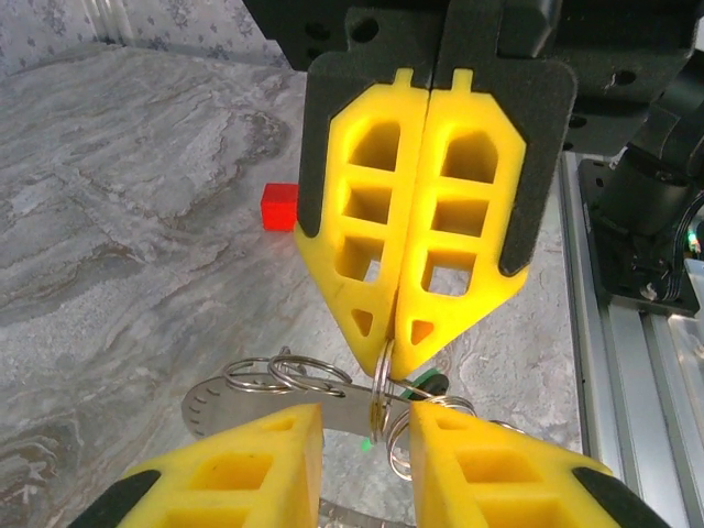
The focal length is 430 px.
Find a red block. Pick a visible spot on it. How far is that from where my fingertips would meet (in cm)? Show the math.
Where the fingertips would meet: pixel (363, 427), depth ≈ 9.3 cm
Red block: pixel (279, 197), depth ≈ 35.2 cm
Ahead = object depth − fingertip depth = 35.2 − 9.3 = 25.9 cm
Right of the fingertips ≈ -6.4 cm
Down from the fingertips ≈ -9.0 cm
Straight-line distance = √(ahead² + right² + down²) = √(25.9² + (-6.4)² + (-9.0)²) = 28.2 cm
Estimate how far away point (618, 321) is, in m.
0.313
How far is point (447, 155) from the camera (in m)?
0.087
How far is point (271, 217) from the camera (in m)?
0.356
